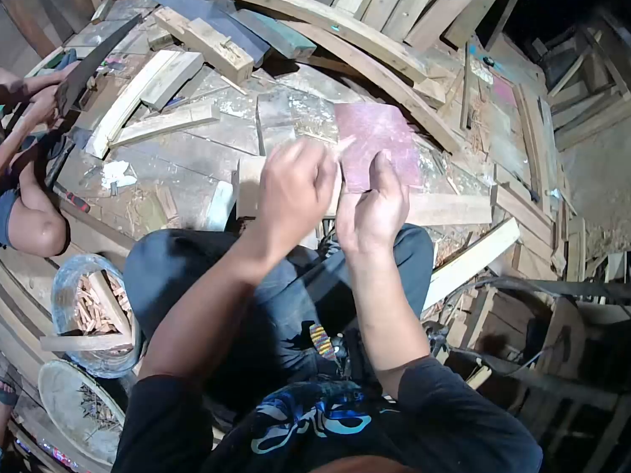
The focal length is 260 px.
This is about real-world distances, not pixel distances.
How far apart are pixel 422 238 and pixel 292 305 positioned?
29.5cm

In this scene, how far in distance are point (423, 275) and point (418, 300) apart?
52 mm

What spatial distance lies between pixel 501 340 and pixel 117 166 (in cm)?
154.3

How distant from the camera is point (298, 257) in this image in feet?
1.878

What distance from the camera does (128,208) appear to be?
2.053ft

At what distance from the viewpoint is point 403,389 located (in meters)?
0.290

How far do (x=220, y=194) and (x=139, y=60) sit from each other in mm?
752

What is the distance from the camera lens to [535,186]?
0.966 m

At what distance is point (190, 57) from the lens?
0.645 meters

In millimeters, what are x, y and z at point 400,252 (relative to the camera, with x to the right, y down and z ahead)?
(167, 31, 486)

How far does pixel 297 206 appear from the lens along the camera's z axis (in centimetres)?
25.3

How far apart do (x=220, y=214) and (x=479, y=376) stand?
89.5 cm

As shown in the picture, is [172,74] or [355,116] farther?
[172,74]

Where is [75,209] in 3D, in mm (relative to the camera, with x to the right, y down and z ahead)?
(-774, -87, 558)

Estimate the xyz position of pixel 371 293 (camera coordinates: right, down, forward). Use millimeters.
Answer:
(65, 66, 290)

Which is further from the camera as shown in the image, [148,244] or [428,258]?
[428,258]

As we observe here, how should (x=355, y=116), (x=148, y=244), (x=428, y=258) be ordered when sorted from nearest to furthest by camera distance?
(x=355, y=116)
(x=148, y=244)
(x=428, y=258)

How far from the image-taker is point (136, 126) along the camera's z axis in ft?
2.061

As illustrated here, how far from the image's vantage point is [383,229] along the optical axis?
0.249 meters

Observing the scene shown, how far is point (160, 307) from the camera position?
0.266 metres

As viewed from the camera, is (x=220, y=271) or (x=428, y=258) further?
(x=428, y=258)

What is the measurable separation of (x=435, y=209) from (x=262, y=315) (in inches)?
26.24

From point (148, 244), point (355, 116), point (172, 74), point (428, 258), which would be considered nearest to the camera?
point (355, 116)
